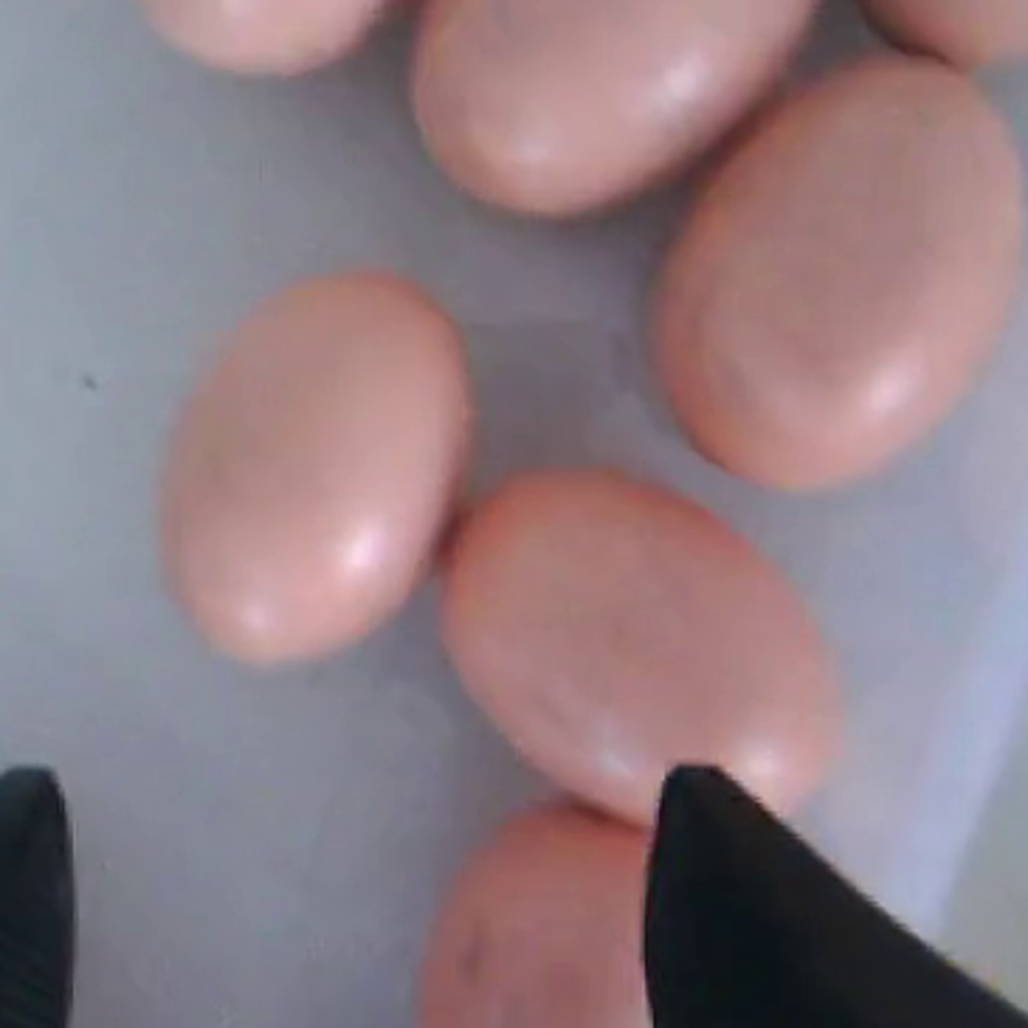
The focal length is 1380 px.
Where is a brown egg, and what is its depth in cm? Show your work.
Position in the image: (837, 285)
Edges: (725, 463), (970, 82)
Apparent span = √((970 - 725)² + (463 - 82)²) = 453 px
Actual span ≈ 5.5 cm
Distance = focal length · actual span / apparent span = 1380 · 5.5 / 453 = 16.8 cm
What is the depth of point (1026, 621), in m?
0.21
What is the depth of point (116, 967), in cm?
23.3
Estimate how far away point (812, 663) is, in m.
0.18
